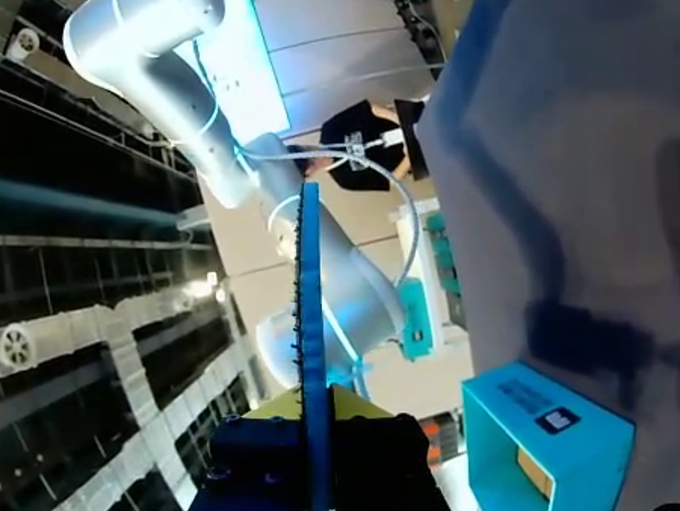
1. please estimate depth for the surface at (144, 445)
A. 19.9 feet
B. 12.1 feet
B
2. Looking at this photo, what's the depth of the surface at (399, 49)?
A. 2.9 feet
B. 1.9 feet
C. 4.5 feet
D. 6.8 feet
D
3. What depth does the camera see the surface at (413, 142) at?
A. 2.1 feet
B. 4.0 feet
B
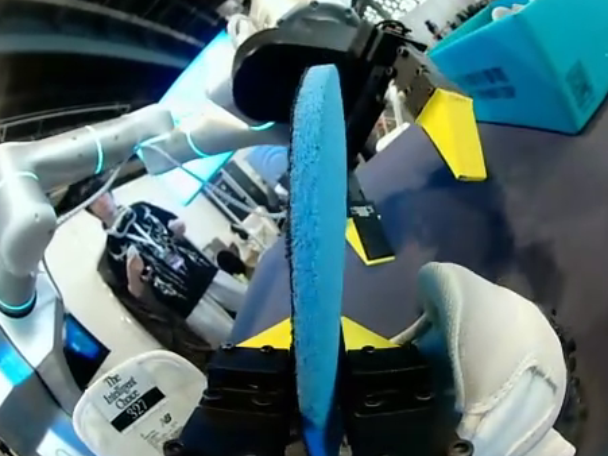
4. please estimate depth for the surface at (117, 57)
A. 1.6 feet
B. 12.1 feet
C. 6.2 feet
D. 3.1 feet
B
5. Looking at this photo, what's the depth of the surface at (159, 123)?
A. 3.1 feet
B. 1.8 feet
B
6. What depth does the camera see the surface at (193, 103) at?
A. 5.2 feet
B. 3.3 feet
A
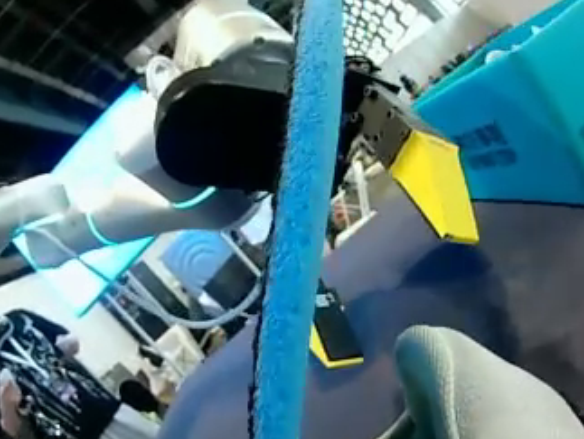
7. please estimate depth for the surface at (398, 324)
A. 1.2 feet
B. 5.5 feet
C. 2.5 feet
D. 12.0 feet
A
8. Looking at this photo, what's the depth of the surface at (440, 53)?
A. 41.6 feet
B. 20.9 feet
B
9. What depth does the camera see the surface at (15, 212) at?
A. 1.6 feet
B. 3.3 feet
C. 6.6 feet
A
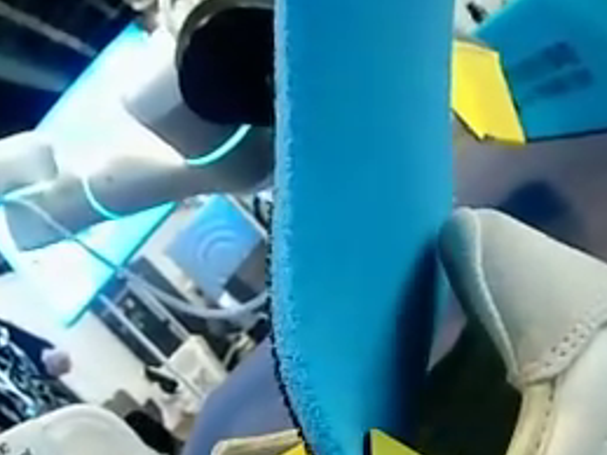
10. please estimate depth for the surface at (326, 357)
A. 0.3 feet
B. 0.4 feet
A
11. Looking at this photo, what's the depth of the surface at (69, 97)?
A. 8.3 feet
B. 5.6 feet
B
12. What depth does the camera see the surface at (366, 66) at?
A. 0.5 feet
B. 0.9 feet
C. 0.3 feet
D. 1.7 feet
C
